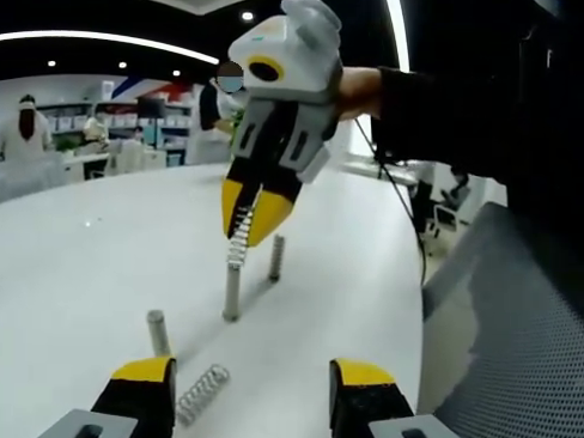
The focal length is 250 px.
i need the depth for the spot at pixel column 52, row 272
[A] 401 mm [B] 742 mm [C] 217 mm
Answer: C
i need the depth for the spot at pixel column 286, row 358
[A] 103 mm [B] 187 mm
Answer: B
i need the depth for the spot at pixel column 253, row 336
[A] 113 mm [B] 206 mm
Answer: B
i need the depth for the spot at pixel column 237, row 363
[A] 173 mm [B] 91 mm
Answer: A
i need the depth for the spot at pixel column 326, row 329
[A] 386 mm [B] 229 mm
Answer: B
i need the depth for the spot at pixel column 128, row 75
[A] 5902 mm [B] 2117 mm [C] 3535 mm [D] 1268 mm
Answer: C
